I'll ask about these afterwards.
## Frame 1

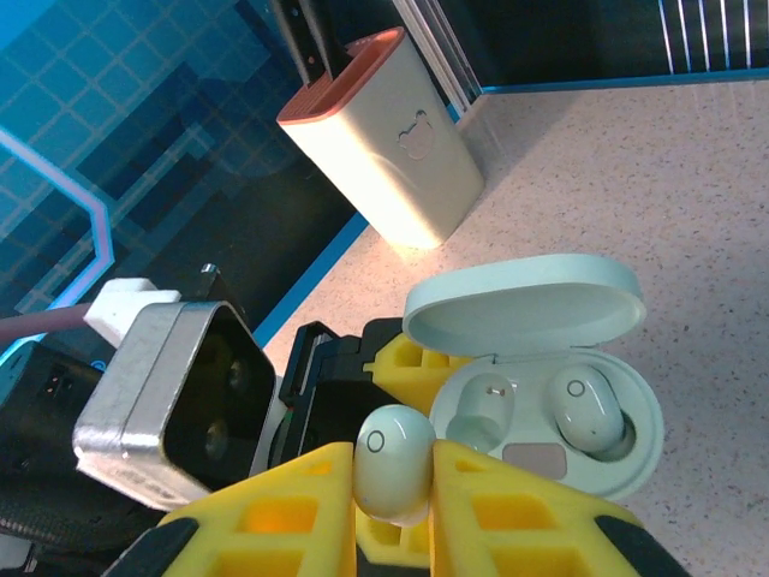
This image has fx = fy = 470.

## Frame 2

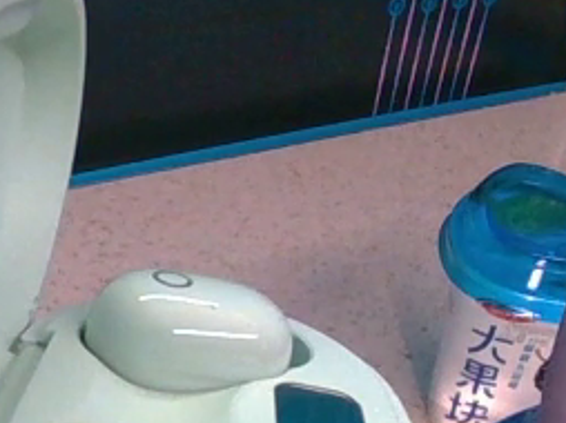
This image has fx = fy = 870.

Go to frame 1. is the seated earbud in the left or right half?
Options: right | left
right

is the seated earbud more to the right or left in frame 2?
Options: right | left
left

